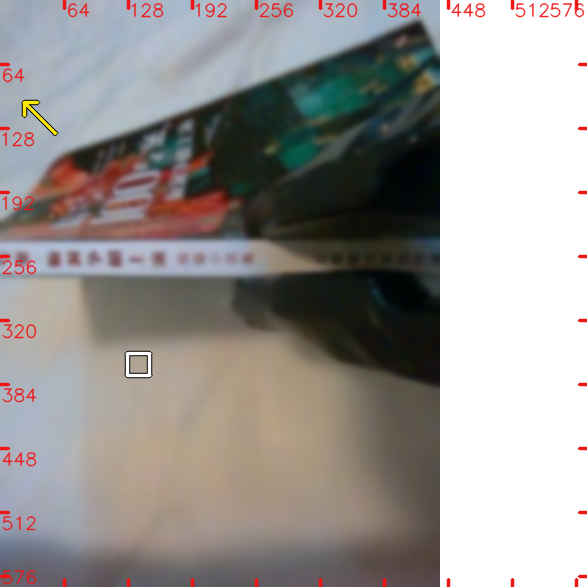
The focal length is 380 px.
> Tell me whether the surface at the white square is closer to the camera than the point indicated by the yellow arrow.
Yes.
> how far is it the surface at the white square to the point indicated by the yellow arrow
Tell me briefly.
263 millimetres or so.
